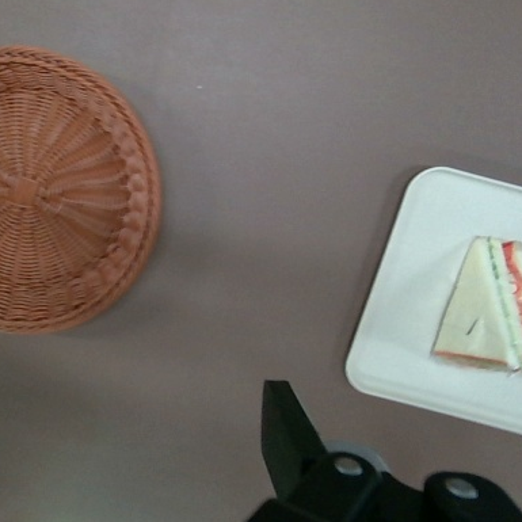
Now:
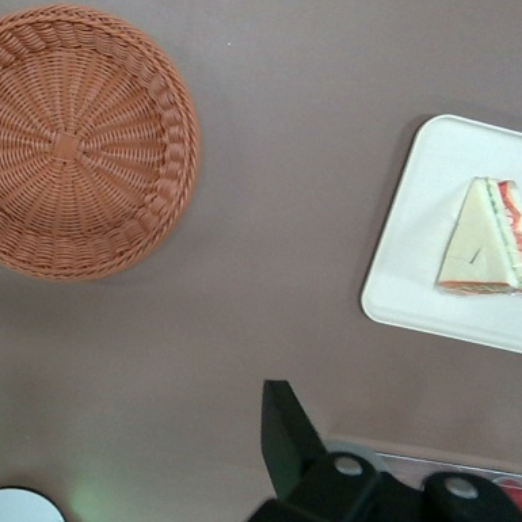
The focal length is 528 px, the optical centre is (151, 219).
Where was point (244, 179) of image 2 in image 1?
[216, 231]
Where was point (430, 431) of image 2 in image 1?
hidden
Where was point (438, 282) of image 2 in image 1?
[434, 351]
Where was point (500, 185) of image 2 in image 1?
[505, 246]
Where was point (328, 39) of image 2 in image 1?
[308, 84]
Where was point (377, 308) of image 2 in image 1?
[364, 377]
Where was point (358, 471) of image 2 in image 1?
on the gripper
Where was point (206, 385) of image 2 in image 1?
[174, 450]
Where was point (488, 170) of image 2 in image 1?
[491, 228]
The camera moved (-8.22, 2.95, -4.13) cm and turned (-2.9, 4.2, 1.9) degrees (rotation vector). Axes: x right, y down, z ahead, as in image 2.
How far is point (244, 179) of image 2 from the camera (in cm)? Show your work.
Same point in image 1: (216, 231)
Lens distortion: small
Without the rotation = (216, 231) rotated by (2.9, -4.2, -1.9) degrees = (177, 203)
Parallax in x = 177 - 244 = -67 px
Pixels from centre = 177 - 151 = 26 px
Depth = (focal length · move right - pixels from centre · move ahead) / parallax = (528 · (-8.22) - 26 · (-4.13)) / (-67) = (-4340.16 - (-107.38)) / (-67) = -4232.78 / (-67) = 63.2 cm
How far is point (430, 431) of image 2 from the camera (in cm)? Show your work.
Same point in image 1: hidden, so can't triangulate
Depth ≈ 71.0 cm
